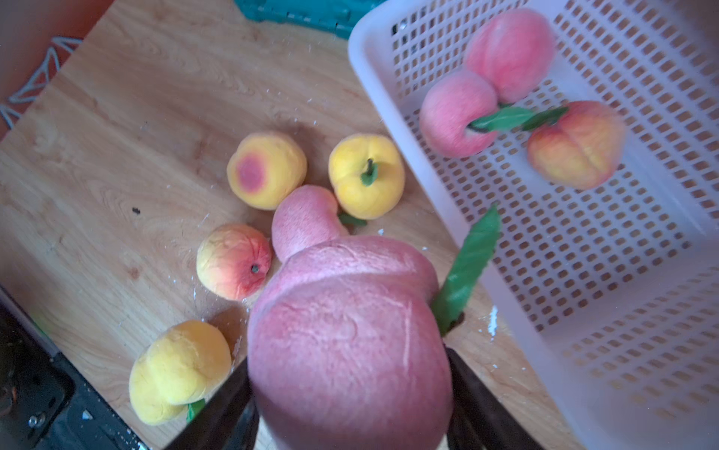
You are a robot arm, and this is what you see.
Prompt: How far does the basket near (583, 272) lie from the point of view of this shot?
Response: ~24 centimeters.

Prompt: Can you estimate how far the basket near (583, 272) is from the point at (145, 217)?
Response: ~50 centimeters.

Prompt: please estimate depth for the point at (398, 126)
Response: ~19 centimeters.

Prompt: How far away from the viewer does the point at (587, 170) sit?
Response: ~22 centimeters.

Prompt: distance camera the point at (261, 261)
Response: ~26 centimeters.

Prompt: Is the point at (541, 298) further back in the scene than the point at (232, 96)? Yes or no?
Response: No.

Prompt: What's the range from the camera to the point at (145, 217)?
Response: ~33 centimeters.

